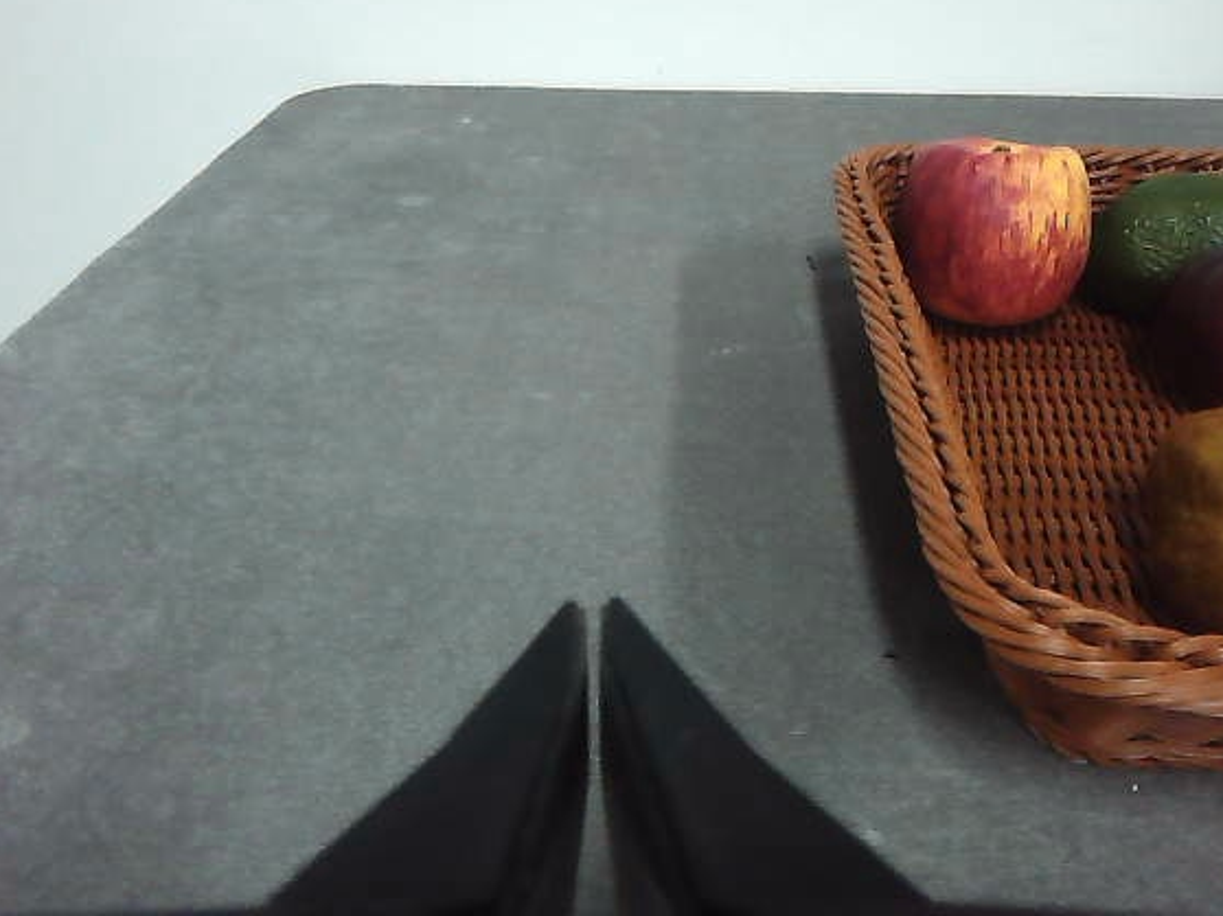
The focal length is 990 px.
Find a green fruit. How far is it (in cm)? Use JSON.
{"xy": [1171, 220], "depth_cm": 36.9}
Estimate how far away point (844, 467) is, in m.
0.335
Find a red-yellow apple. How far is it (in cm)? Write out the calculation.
Pixel: (996, 213)
Edges: (981, 322), (1002, 141)
Span in the image = √((1002 - 981)² + (322 - 141)²) = 182 px
Physical span ≈ 6.7 cm
Distance = focal length · physical span / span in the image = 990 · 6.7 / 182 = 36.4 cm
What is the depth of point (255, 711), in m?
0.253
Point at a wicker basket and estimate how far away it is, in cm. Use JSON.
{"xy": [1029, 428], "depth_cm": 33.8}
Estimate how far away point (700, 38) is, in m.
0.675
